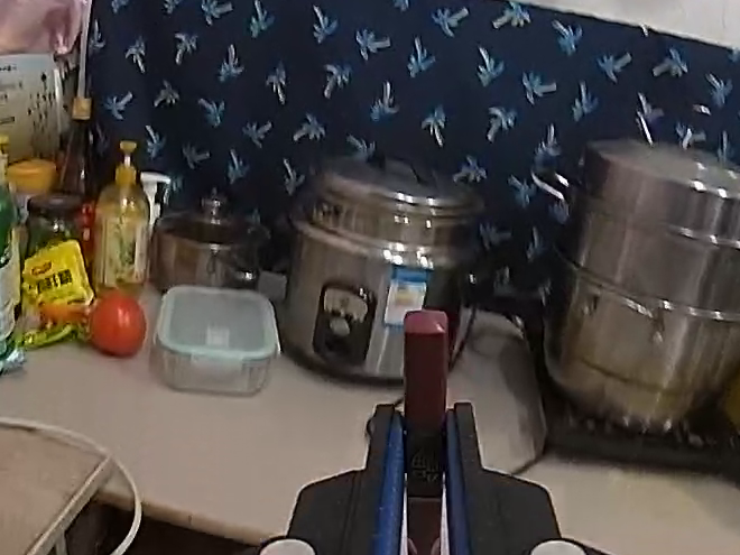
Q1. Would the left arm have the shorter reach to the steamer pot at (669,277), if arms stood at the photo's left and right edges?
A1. no

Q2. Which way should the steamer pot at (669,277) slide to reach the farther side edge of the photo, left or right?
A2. left

